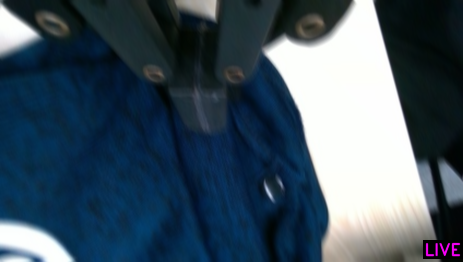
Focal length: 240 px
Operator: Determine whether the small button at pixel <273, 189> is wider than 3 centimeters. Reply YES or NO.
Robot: NO
